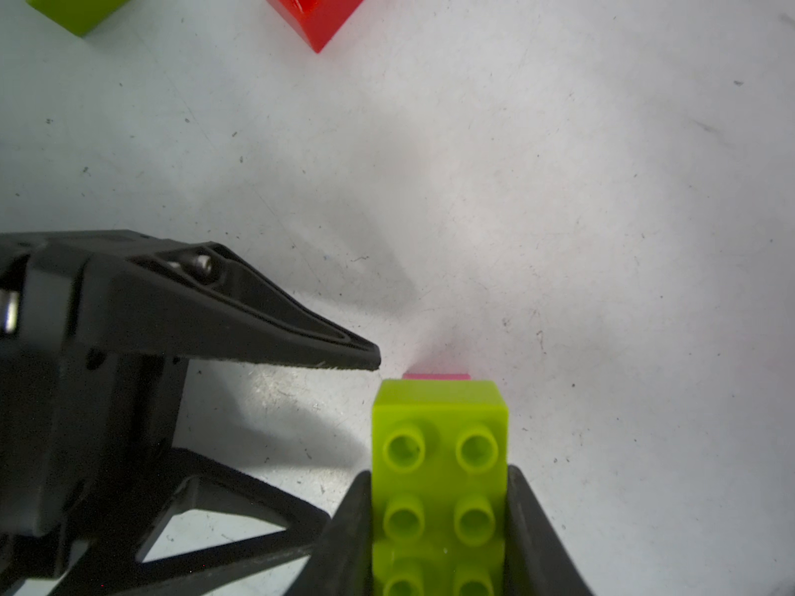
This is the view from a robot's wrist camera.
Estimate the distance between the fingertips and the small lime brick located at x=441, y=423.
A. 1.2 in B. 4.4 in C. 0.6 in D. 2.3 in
A.
